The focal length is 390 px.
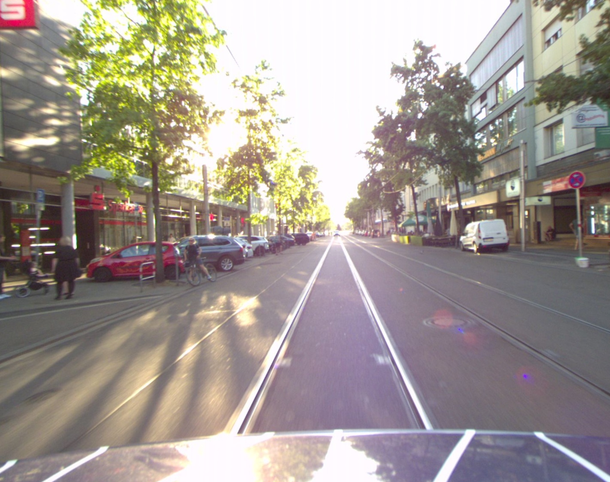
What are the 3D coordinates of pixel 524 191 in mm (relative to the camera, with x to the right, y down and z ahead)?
(11725, -2629, 19670)

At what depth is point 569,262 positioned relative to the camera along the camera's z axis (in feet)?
48.0

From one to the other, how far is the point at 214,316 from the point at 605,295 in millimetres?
8595

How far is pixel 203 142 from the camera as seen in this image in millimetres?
14100

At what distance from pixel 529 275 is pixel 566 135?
45.3 ft

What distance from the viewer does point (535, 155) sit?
24.1 metres

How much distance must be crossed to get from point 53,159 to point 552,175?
2164 cm

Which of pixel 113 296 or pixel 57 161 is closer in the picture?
pixel 113 296

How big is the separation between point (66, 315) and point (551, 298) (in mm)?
11009

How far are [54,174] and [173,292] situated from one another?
21.8ft

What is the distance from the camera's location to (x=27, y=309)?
10.2 m

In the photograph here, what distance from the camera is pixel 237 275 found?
17380mm

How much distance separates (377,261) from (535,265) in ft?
24.5

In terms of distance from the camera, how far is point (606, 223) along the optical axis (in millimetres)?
17873

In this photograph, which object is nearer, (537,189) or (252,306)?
(252,306)

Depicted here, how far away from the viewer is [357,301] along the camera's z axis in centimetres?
895

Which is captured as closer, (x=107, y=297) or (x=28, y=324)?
(x=28, y=324)

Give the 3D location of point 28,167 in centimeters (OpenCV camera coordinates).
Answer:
(-867, -235, 1321)

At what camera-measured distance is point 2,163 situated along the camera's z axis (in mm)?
12367

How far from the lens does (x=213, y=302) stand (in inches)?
410

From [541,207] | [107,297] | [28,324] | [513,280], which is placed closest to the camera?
[28,324]

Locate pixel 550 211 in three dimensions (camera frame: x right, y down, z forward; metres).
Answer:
(15.88, -1.88, 23.70)

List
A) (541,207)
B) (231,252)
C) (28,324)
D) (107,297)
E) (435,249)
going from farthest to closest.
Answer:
(435,249) > (541,207) > (231,252) > (107,297) > (28,324)
